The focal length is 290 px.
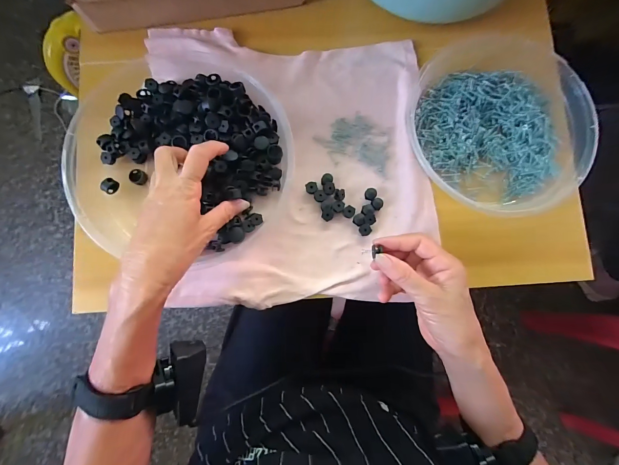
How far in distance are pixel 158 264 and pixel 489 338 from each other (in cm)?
99.5

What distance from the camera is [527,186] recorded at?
337mm

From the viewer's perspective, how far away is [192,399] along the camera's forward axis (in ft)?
0.903

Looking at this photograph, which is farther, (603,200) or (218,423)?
(603,200)

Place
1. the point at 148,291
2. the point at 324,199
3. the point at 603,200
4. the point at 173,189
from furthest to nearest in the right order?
the point at 603,200 → the point at 324,199 → the point at 173,189 → the point at 148,291

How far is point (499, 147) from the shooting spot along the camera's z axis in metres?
0.340

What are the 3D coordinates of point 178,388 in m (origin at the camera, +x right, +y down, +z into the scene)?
(-0.119, 0.142, 0.265)

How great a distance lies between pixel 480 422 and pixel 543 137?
317 millimetres

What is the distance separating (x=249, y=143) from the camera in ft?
1.062

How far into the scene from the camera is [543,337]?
838 mm

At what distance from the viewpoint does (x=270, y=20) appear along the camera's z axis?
382mm

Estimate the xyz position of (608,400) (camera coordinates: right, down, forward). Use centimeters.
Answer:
(77.3, 43.4, 75.2)

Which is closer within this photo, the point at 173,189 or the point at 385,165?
the point at 173,189

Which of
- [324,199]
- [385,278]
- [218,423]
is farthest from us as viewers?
[218,423]

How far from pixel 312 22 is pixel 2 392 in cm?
118.2

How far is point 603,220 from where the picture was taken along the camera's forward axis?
956 millimetres

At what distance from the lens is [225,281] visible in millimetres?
317

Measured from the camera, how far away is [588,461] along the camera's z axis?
31.02 inches

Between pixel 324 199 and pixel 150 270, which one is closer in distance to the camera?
pixel 150 270

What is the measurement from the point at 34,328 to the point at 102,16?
35.72 inches

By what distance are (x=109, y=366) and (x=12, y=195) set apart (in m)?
0.963

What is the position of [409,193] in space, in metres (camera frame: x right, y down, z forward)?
(0.115, -0.045, 0.334)

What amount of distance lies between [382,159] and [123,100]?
30.3cm
